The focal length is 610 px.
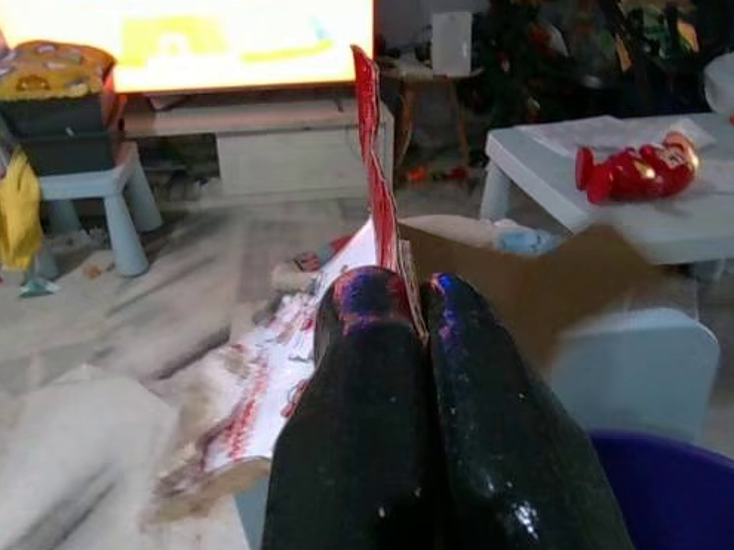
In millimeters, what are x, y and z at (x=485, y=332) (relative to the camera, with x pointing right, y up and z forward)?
(14, -7, 74)

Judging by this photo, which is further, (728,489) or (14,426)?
(14,426)

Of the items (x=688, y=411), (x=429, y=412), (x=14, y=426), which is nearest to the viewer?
(x=429, y=412)

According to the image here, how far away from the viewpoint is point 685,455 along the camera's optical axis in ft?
1.288

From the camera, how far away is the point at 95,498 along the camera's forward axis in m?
1.028

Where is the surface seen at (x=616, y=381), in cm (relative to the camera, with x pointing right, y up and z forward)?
(18.2, -7.8, 44.7)

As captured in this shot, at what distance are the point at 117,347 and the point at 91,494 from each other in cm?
38.2

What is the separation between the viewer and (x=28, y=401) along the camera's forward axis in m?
1.212

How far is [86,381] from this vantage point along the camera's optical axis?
4.120 ft

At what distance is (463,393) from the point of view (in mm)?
65

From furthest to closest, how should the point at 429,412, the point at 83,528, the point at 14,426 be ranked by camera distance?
the point at 14,426 → the point at 83,528 → the point at 429,412

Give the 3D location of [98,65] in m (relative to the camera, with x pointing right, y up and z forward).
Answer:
(-0.681, 0.531, 1.509)

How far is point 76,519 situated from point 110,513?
2.06 inches

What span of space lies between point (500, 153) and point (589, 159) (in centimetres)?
23.3

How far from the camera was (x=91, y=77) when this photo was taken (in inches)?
55.51

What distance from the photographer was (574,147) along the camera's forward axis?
3.832ft

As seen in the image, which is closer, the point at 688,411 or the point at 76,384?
the point at 688,411

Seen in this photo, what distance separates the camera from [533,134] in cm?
122.4

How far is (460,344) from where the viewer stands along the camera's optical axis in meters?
0.072

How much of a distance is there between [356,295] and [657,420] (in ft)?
1.485

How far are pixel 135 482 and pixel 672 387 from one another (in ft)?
2.978

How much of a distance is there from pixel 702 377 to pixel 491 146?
83.6cm

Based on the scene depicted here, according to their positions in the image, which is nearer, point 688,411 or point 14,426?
point 688,411
